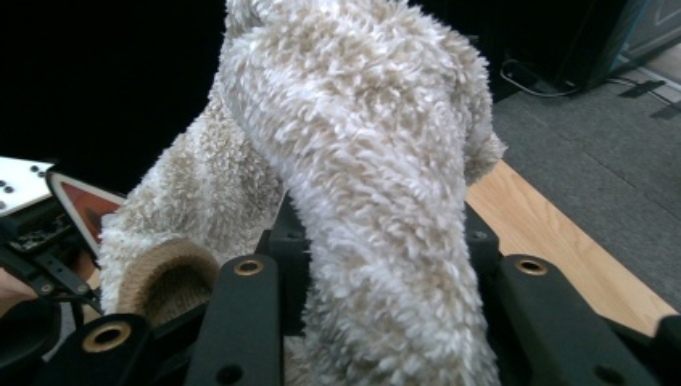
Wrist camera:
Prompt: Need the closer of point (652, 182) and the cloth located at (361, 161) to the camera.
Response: The cloth located at (361, 161)

